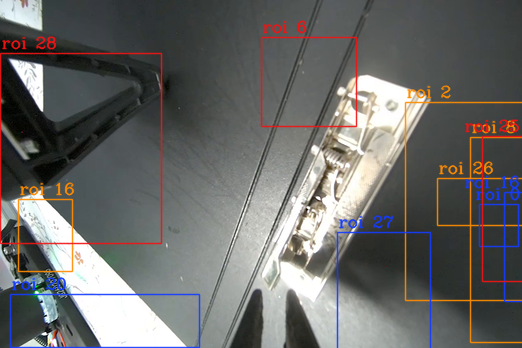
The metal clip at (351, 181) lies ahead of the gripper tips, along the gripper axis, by 1.9cm.
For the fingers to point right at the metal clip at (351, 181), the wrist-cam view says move up.
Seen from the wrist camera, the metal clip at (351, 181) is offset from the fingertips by 3.4cm right.
